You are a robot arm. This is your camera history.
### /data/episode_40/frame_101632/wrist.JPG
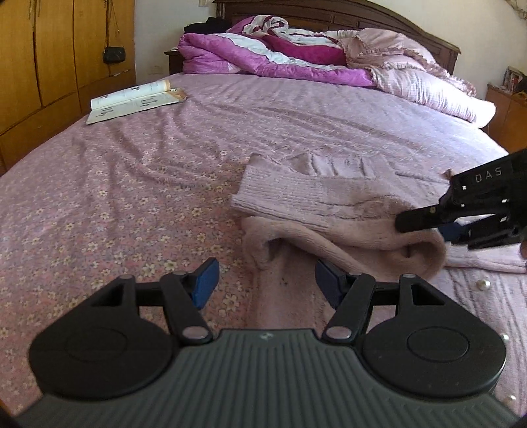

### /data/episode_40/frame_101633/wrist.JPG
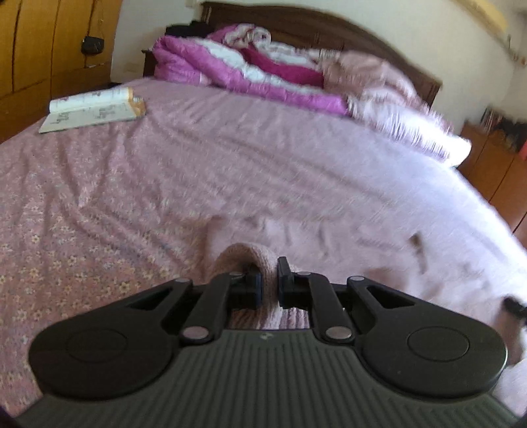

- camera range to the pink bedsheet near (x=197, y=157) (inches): 16.2
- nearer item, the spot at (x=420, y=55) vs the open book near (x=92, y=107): open book near (x=92, y=107)
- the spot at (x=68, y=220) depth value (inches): 8.5
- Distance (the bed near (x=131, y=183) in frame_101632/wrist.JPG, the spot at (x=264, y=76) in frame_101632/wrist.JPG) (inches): 37.0
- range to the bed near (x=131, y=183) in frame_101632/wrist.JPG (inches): 10.6
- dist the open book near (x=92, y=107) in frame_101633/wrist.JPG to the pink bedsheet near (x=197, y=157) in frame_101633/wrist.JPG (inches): 15.6
